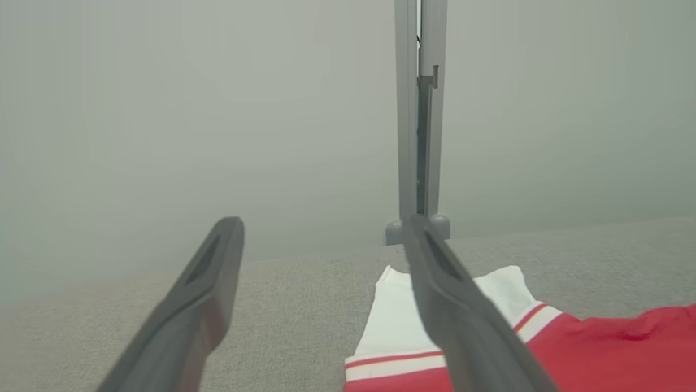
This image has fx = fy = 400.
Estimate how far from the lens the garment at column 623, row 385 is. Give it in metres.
0.251 m.
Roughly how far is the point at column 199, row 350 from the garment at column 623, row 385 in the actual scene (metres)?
0.283 m.
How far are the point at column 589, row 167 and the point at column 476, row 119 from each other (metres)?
0.226 m.
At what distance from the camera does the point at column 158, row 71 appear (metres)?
0.597 m.
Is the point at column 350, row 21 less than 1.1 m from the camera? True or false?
True.
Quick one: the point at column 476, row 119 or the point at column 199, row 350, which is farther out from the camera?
The point at column 476, row 119.
